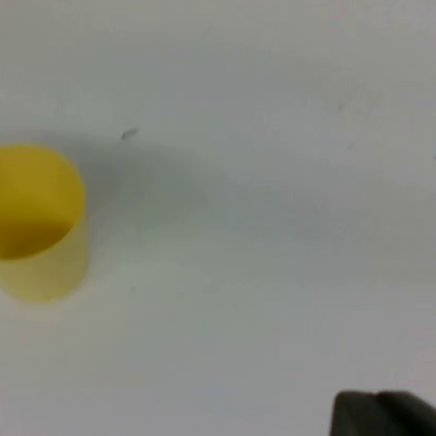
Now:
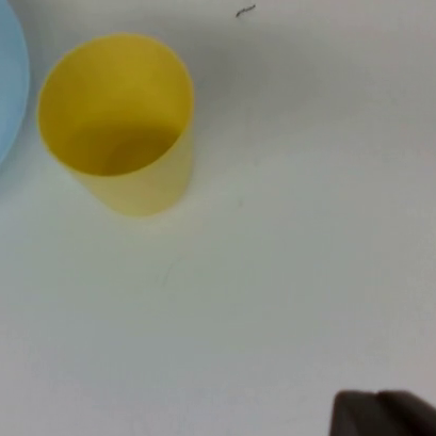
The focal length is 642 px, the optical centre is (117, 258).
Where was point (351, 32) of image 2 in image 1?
[218, 151]
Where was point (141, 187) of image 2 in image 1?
[38, 272]
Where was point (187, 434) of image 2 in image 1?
out of view
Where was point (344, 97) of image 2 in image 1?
[215, 203]
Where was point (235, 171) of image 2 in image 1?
[124, 264]
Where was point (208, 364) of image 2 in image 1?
out of view
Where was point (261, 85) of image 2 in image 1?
[145, 192]
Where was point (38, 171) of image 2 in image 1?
out of view
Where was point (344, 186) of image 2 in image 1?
[219, 277]
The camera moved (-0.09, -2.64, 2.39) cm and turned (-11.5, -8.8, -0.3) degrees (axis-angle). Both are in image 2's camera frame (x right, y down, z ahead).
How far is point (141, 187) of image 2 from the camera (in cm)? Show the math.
Same point in image 1: (38, 272)
Lens distortion: small
Corrected for the turn = (38, 272) rotated by (11.5, 8.8, 0.3) degrees = (137, 142)
Disparity in y = 142 − 187 = -45 px
Pixels from centre = 142 − 258 = -116 px
Depth = (focal length × move down − pixels from centre × move ahead) / disparity = (642 × (-2.64) − (-116) × 2.39) / (-45) = (-1694.88 − (-277.24)) / (-45) = -1417.64 / (-45) = 31.5 cm
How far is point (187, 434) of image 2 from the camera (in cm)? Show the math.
Same point in image 1: out of view, so can't triangulate
Estimated depth ≈ 33.8 cm
